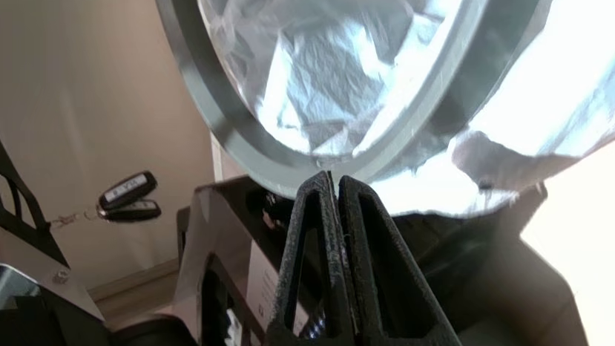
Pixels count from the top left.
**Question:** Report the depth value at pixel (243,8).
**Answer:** 10.8 in, roughly.

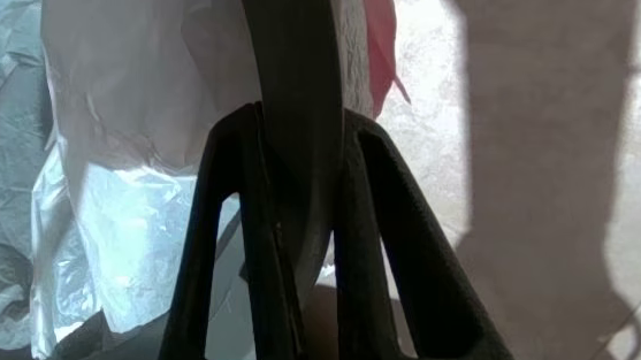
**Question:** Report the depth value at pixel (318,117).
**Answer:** 4.5 in, roughly.

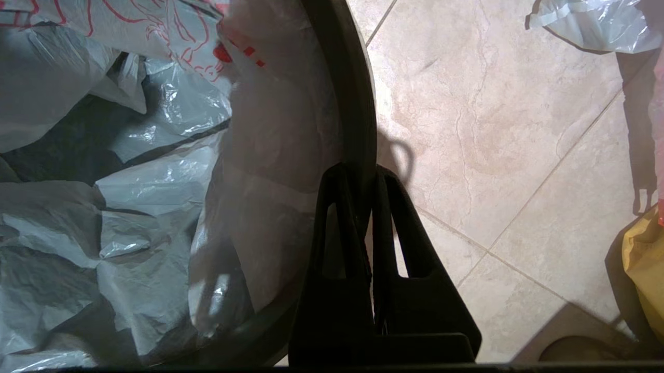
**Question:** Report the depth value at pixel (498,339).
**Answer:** 21.3 in, roughly.

